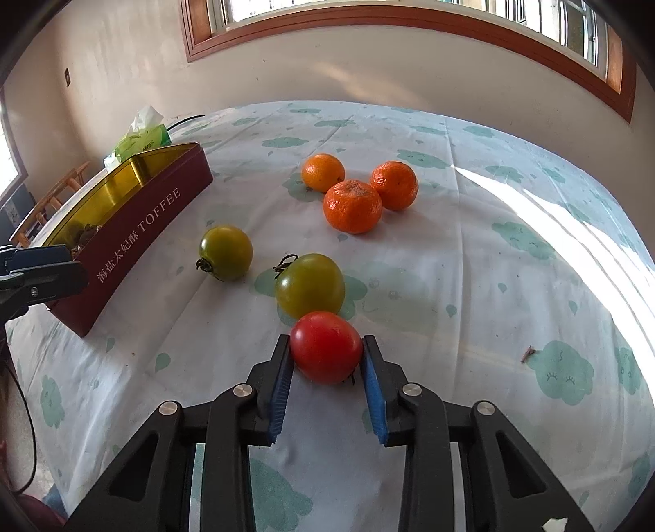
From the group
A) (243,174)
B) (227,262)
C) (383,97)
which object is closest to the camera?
(227,262)

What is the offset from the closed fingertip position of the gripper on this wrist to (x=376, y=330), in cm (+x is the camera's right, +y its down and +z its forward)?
(2.7, -0.8, 0.5)

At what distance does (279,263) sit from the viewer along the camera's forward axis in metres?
0.17

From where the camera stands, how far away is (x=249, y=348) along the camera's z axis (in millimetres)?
132

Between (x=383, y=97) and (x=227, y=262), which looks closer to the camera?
(x=227, y=262)

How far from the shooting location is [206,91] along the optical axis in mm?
709

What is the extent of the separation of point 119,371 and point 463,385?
0.694 feet

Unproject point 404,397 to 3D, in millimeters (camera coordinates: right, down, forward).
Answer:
(26, 39, 72)

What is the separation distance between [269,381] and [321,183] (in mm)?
170

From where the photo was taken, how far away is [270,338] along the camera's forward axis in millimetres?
135

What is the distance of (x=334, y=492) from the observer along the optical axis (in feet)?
0.27

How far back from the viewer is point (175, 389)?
115 mm

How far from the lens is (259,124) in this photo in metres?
0.39

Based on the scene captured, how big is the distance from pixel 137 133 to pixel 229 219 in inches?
15.76

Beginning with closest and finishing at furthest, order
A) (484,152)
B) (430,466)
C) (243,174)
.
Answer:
(430,466), (243,174), (484,152)

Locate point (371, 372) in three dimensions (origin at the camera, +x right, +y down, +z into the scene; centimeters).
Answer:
(1.8, 3.7, 9.2)

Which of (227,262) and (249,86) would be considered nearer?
(227,262)

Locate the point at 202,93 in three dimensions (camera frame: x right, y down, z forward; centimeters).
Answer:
(-49.7, -74.4, 72.2)

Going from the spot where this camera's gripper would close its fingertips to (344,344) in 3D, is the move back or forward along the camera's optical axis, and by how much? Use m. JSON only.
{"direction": "back", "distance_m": 0.029}

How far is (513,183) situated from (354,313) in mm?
270

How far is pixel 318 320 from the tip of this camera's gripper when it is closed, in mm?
31

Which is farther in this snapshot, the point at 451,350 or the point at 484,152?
the point at 484,152

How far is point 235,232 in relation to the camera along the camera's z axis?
149 mm

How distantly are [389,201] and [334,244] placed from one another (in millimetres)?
55

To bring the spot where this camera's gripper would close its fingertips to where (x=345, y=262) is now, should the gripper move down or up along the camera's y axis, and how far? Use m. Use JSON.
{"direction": "up", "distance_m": 0.047}

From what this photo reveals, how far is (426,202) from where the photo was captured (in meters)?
0.20

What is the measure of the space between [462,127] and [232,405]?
518 millimetres
